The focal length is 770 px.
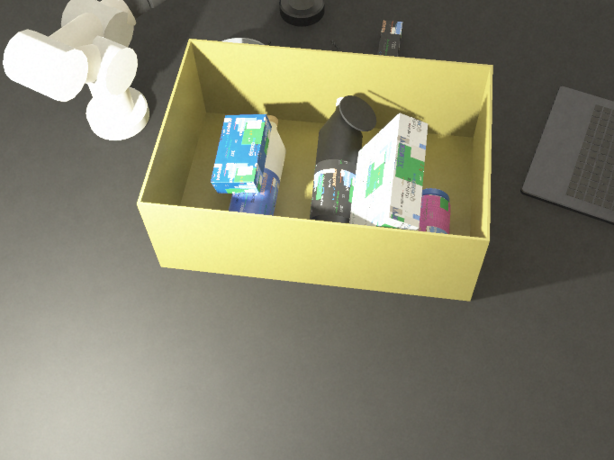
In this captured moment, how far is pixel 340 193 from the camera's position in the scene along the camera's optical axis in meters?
1.446

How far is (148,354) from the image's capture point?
142.2 centimetres

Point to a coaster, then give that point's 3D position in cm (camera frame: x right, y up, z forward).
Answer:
(357, 113), at (10.1, 23.0, 152.6)

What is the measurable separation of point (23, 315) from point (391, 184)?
736mm

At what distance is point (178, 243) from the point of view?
1429 mm

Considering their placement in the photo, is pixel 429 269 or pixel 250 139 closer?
pixel 429 269

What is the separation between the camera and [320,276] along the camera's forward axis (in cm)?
146.0

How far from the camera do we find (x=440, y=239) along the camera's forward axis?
4.227 feet

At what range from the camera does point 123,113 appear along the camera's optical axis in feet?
5.468

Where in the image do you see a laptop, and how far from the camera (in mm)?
[606,155], 1616 mm

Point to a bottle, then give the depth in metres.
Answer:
(335, 169), 1.464 metres

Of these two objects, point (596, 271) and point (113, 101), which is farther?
point (113, 101)

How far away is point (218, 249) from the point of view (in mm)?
1428

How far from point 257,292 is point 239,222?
0.649ft

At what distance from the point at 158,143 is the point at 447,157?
2.019ft

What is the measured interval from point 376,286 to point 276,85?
47.8 cm

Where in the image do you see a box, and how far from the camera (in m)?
(241, 154), 1.497 m

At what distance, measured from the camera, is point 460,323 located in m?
1.435

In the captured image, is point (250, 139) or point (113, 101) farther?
point (113, 101)

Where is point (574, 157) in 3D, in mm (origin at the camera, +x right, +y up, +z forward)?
(564, 152, 1614)

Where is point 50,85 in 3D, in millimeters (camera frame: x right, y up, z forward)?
(-457, 257, 1388)
